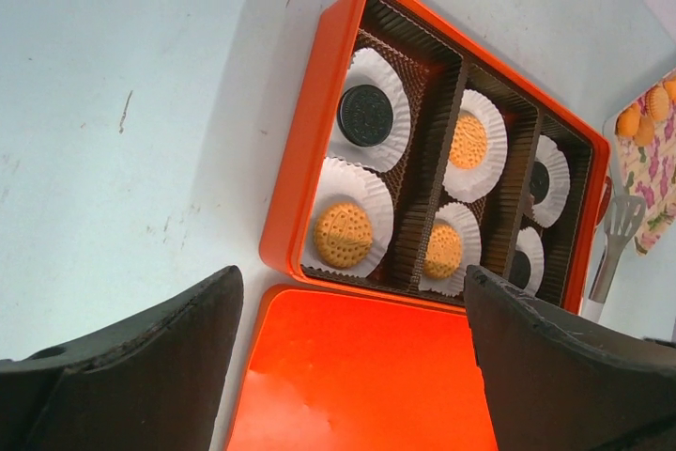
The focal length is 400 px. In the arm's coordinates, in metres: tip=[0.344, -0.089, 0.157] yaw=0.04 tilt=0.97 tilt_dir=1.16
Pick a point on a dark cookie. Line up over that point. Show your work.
Dark cookie: at (364, 116)
Spot straight below the gripper: (238, 244)
Gap right in the picture: about 0.090 m
Gap up in the picture: about 0.092 m
Picture right, in the arm's axes = (cos(yaw), sin(yaw)) = (cos(0.04), sin(0.04)) = (0.999, 0.040)
Picture up, in the arm's axes = (-sin(yaw), cos(yaw)) = (-0.040, 0.999)
Move = gap right * picture right + gap up * picture up = 0.090 * (0.999, 0.040) + 0.092 * (-0.040, 0.999) = (0.086, 0.096) m
Target = tip + move = (0.344, -0.089) + (0.086, 0.096) = (0.430, 0.007) m
Length of the move = sqrt(0.086^2 + 0.096^2) = 0.129 m
Already lined up (within 0.02 m)? 0.129 >= 0.02, so no
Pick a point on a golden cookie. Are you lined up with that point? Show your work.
Golden cookie: at (342, 229)
Spot straight below the gripper: (238, 244)
Gap right in the picture: about 0.072 m
Gap up in the picture: about 0.008 m
Picture right, in the arm's axes = (cos(yaw), sin(yaw)) = (cos(0.04), sin(0.04)) = (0.999, 0.040)
Picture up, in the arm's axes = (-sin(yaw), cos(yaw)) = (-0.040, 0.999)
Move = gap right * picture right + gap up * picture up = 0.072 * (0.999, 0.040) + 0.008 * (-0.040, 0.999) = (0.072, 0.011) m
Target = tip + move = (0.344, -0.089) + (0.072, 0.011) = (0.416, -0.078) m
Length of the move = sqrt(0.072^2 + 0.011^2) = 0.073 m
Lined up (within 0.02 m)? 0.073 >= 0.02, so no
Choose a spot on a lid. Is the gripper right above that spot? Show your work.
Lid: at (364, 376)
Spot straight below the gripper: (238, 244)
Gap right in the picture: about 0.104 m
Gap up in the picture: about -0.116 m
Picture right, in the arm's axes = (cos(yaw), sin(yaw)) = (cos(0.04), sin(0.04)) = (0.999, 0.040)
Picture up, in the arm's axes = (-sin(yaw), cos(yaw)) = (-0.040, 0.999)
Move = gap right * picture right + gap up * picture up = 0.104 * (0.999, 0.040) + (-0.116) * (-0.040, 0.999) = (0.109, -0.112) m
Target = tip + move = (0.344, -0.089) + (0.109, -0.112) = (0.453, -0.201) m
Length of the move = sqrt(0.109^2 + (-0.112)^2) = 0.156 m
Lined up (within 0.02 m)? 0.156 >= 0.02, so no
